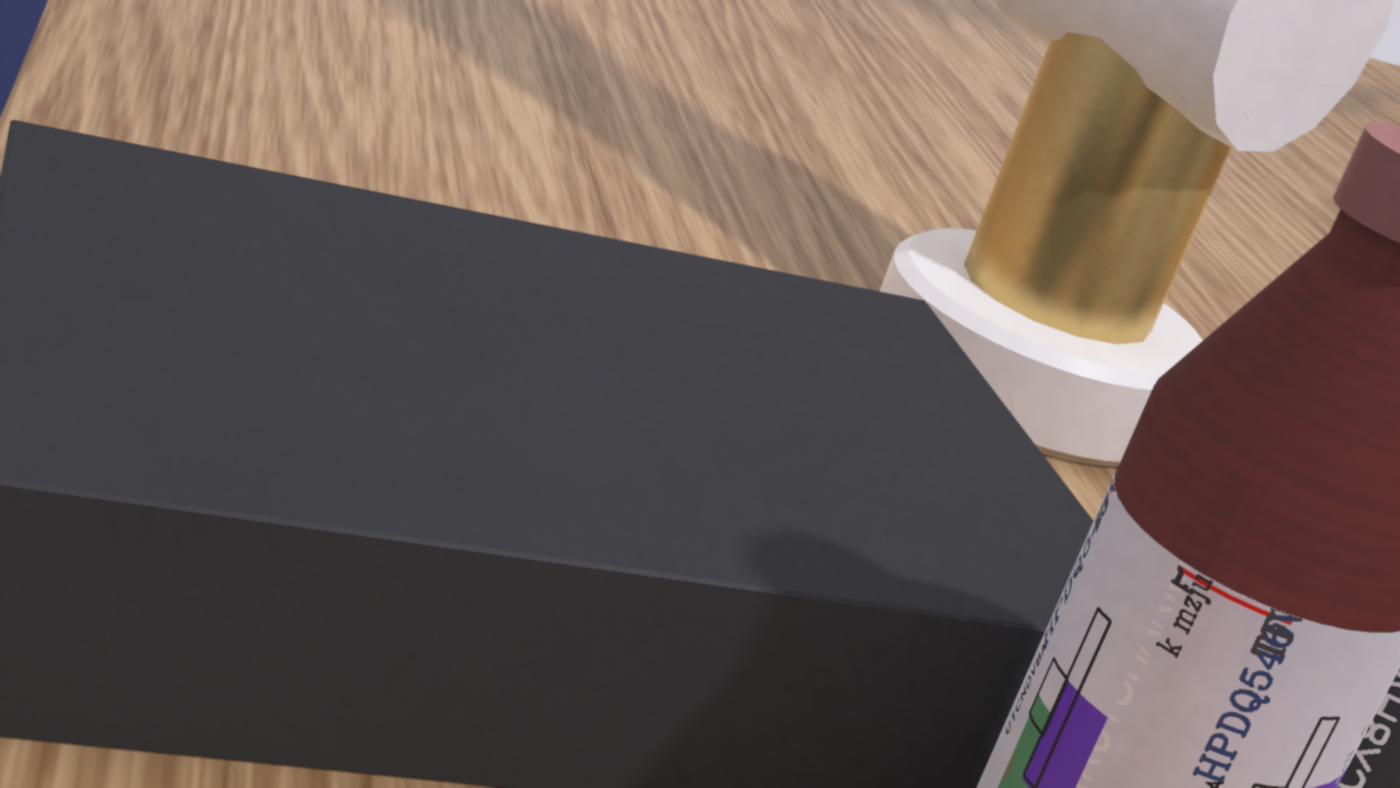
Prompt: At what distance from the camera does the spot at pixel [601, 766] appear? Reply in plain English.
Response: 433 mm or so.

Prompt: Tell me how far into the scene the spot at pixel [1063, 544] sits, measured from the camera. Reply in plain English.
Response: The spot at pixel [1063, 544] sits about 485 mm away.

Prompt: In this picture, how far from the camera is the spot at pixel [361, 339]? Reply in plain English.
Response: Close to 468 mm.

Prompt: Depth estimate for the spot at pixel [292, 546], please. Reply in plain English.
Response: 391 mm, roughly.

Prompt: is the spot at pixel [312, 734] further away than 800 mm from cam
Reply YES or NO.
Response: NO

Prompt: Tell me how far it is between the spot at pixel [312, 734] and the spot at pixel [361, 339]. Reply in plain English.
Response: Looks like 97 mm.

